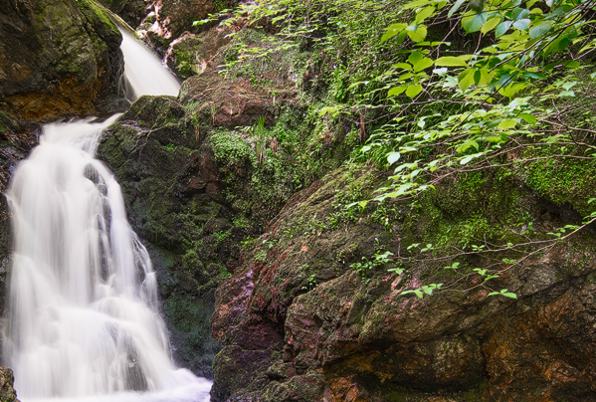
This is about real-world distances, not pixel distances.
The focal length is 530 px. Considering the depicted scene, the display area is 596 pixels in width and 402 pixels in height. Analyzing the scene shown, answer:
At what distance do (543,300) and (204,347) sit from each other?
4662 mm

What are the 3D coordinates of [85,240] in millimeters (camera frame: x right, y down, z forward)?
(-3485, 639, 8213)

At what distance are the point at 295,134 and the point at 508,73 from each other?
580 centimetres

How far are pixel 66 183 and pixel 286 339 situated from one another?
200 inches

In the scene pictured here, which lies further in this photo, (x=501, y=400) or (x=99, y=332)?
(x=99, y=332)

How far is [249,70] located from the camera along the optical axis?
30.5ft

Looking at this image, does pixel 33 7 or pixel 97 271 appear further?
pixel 33 7

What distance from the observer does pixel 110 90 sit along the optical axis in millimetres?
11907

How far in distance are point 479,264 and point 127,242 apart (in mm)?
5648

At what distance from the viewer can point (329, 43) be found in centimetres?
813

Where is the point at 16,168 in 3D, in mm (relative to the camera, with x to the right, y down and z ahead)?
(-4903, -572, 8684)

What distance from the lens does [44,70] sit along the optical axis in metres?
10.5

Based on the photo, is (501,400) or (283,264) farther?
(283,264)

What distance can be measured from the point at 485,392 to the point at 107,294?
548 cm

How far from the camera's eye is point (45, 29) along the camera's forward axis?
10.5 metres

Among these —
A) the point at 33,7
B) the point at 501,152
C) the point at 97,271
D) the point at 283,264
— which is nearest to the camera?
the point at 501,152

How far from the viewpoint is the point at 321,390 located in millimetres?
5624

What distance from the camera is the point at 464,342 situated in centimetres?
529

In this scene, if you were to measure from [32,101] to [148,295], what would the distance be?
5.18 metres

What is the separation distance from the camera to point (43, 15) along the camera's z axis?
10567 mm

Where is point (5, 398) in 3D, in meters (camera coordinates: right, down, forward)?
(-2.84, 1.92, 4.66)

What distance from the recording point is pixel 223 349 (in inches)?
261

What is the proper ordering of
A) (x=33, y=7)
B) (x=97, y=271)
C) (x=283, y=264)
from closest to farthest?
(x=283, y=264) → (x=97, y=271) → (x=33, y=7)
